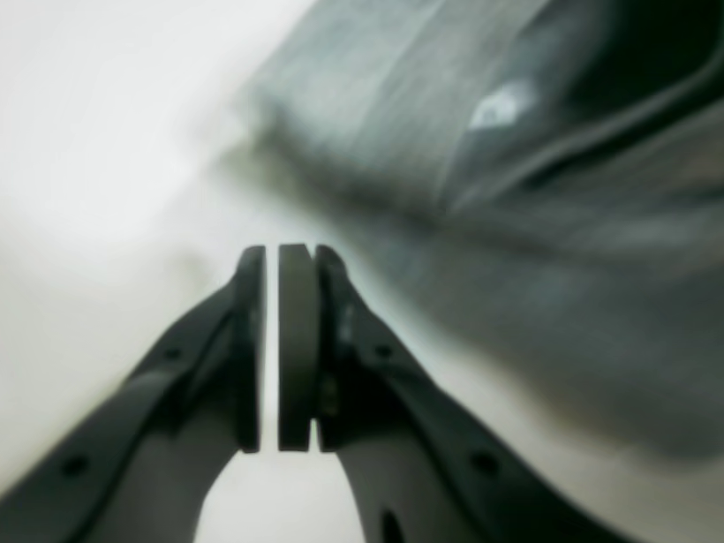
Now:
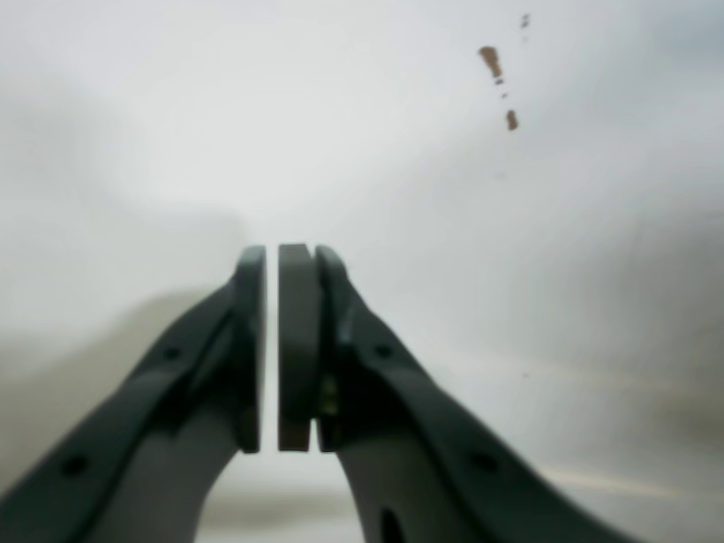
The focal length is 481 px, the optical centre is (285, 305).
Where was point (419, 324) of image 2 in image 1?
out of view
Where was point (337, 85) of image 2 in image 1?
hidden
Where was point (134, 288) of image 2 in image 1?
out of view
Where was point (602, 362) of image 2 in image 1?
out of view
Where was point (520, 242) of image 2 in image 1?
out of view
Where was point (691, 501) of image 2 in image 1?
out of view
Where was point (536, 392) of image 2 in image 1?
out of view
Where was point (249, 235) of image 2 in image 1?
out of view
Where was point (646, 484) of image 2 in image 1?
out of view
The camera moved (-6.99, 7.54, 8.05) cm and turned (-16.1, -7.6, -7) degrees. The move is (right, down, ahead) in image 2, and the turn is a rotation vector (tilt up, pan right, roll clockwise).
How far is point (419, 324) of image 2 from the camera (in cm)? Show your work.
In image 1: out of view, so can't triangulate
Depth by eye ≈ 15.5 cm
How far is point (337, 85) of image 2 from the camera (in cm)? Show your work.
In image 1: hidden, so can't triangulate
Depth by eye ≈ 14.9 cm
